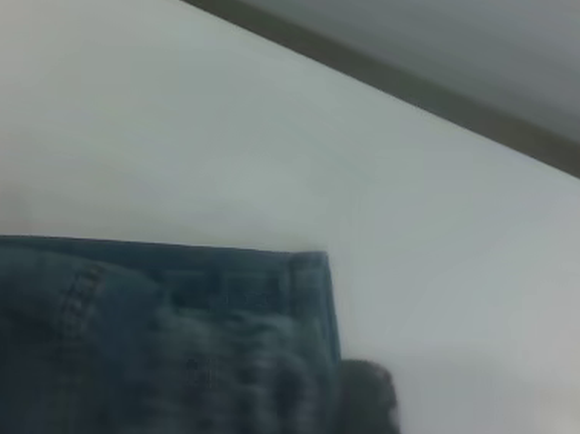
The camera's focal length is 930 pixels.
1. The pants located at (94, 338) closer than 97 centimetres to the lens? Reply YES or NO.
YES
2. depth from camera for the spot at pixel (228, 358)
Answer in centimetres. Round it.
I'd say 44 centimetres.
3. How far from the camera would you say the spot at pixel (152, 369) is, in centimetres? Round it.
43 centimetres or so.
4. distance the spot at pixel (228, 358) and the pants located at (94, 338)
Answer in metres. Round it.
Approximately 0.06 metres.
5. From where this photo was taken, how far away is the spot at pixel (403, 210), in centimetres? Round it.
Around 47 centimetres.
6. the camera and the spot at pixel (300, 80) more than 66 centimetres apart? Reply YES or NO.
NO
